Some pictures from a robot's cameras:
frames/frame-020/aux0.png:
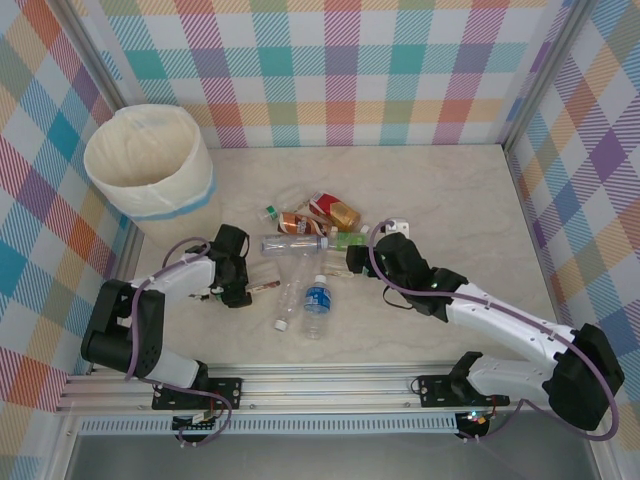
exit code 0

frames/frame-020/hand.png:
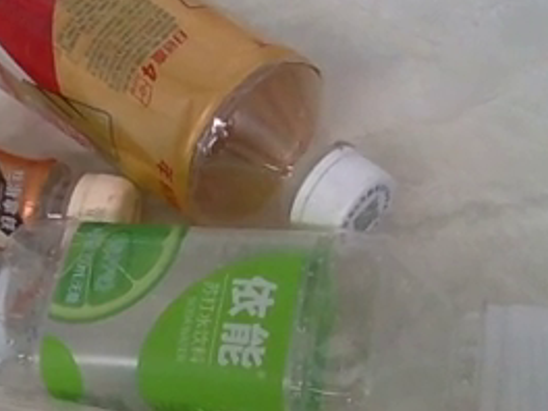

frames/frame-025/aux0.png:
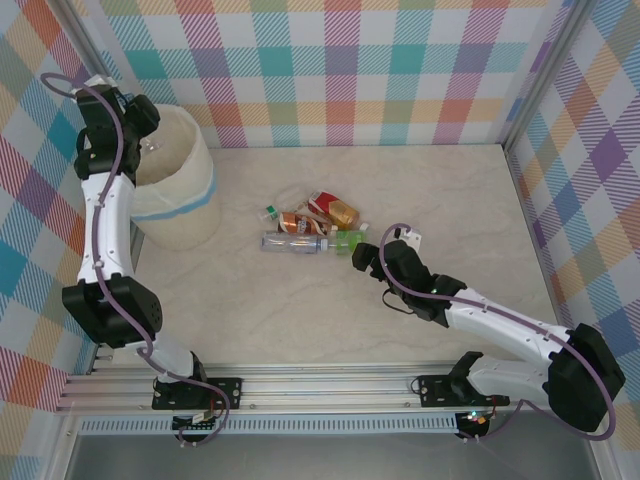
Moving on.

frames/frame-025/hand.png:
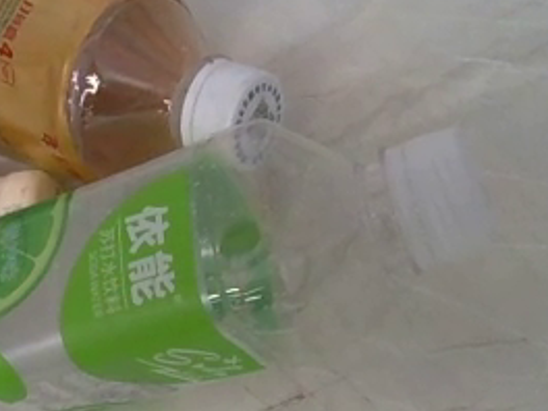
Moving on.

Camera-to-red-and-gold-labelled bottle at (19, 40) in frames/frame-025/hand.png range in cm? 24.5 cm
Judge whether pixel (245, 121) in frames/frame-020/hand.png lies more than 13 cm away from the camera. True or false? true
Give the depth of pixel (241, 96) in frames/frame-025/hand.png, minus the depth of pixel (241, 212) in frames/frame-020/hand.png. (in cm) -4.6 cm
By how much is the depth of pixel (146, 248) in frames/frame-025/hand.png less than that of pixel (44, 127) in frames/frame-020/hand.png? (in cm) 13.8 cm
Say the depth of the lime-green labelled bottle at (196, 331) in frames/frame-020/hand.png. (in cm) 21.7 cm
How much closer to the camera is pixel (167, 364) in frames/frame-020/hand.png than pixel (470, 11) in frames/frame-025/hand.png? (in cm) 5.6 cm
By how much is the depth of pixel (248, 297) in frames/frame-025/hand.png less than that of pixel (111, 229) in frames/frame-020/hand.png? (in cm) 4.7 cm
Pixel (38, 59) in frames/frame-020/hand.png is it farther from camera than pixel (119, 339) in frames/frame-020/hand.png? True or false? true
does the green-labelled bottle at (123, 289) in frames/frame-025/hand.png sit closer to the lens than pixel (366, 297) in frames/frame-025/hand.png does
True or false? true
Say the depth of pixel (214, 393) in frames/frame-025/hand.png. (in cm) 24.3 cm
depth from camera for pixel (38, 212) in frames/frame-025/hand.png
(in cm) 22.5 cm
